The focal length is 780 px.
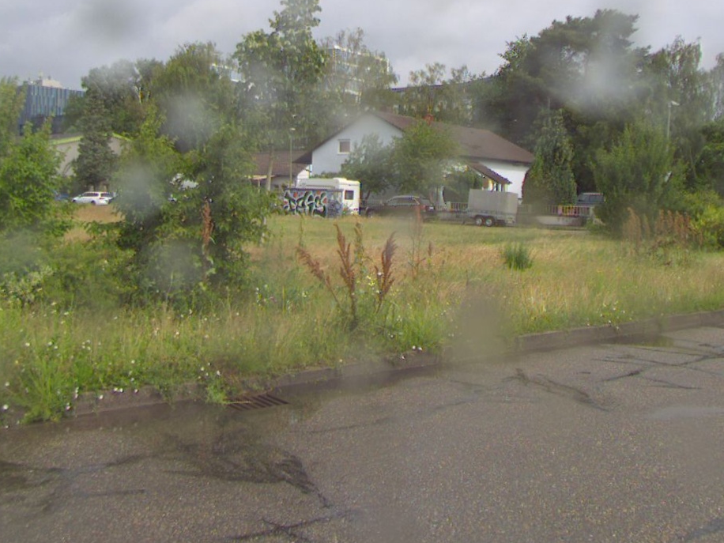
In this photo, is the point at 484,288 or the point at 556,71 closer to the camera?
the point at 484,288

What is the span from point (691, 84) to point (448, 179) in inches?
1587

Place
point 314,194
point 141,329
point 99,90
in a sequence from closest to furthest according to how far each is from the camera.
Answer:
1. point 141,329
2. point 314,194
3. point 99,90

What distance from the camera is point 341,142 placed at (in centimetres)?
6126

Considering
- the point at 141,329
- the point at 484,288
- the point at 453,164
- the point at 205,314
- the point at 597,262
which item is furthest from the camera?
the point at 453,164

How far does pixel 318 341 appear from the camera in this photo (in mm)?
7524

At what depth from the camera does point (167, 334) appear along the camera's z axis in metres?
6.72

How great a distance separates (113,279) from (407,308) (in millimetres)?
3210

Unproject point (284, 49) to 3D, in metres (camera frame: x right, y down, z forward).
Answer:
(-1.70, -4.66, 16.58)

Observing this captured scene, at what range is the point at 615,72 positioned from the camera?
7434cm

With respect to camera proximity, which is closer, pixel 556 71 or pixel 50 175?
pixel 50 175

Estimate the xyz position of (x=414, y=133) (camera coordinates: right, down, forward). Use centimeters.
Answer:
(349, -905, 5307)

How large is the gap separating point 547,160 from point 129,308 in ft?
137

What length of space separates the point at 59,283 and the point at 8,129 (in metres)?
4.07

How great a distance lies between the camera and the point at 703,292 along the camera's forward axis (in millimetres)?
11923

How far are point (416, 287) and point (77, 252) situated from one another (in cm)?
435

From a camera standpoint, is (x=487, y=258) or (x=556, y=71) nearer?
(x=487, y=258)

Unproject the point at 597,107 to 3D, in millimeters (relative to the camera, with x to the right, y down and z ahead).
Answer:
(21753, -14779, 73852)

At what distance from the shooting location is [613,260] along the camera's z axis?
14186 millimetres

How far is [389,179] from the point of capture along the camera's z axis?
5842 cm

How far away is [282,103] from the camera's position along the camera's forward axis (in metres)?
17.2

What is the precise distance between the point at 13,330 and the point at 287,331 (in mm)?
2486

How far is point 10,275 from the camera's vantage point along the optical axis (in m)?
7.76
